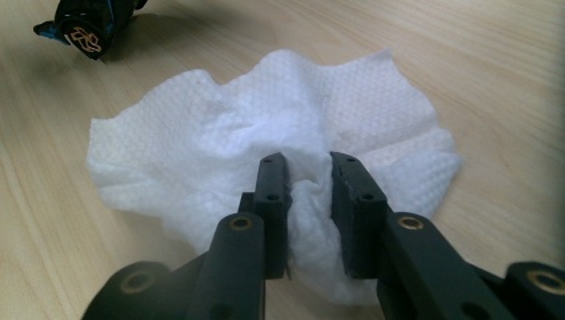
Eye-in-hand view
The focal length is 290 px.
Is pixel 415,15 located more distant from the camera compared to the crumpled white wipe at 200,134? yes
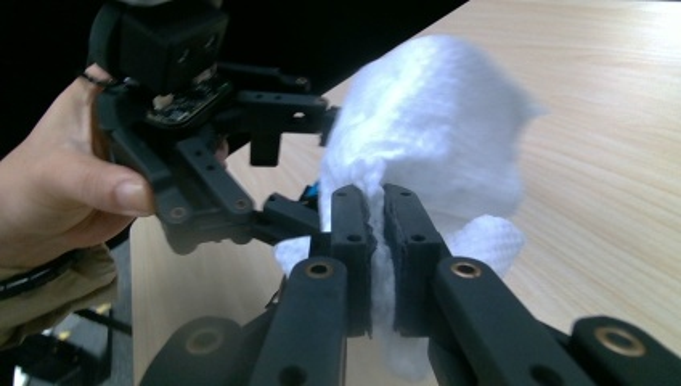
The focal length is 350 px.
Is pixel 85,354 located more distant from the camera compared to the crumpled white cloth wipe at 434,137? yes
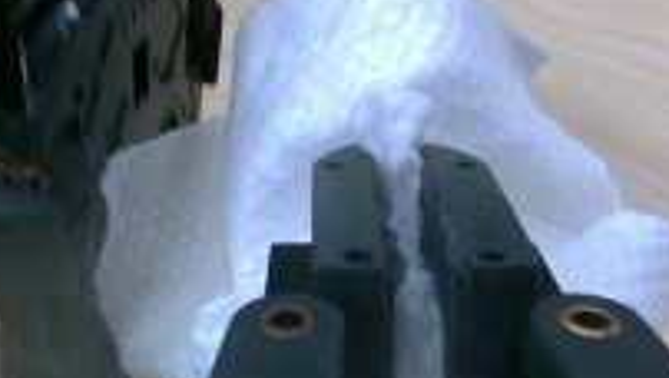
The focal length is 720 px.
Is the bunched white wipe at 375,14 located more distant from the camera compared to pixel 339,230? yes
